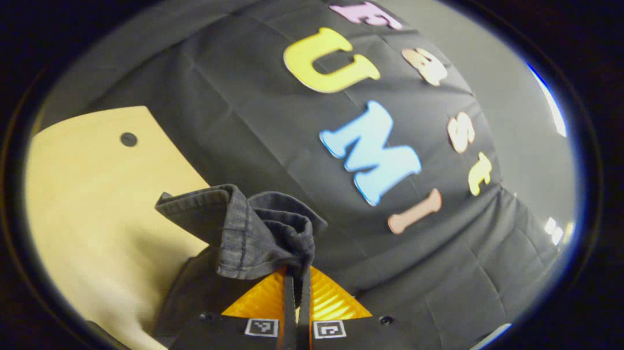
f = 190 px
A string stretched from the surface at column 208, row 89 to the surface at column 245, row 116 would measure 25.7 cm.
A string stretched from the surface at column 402, row 142 to the surface at column 362, row 92 would measure 30.0 cm.
A string stretched from the surface at column 325, row 157 to the surface at column 257, row 87 would measure 44.3 cm.
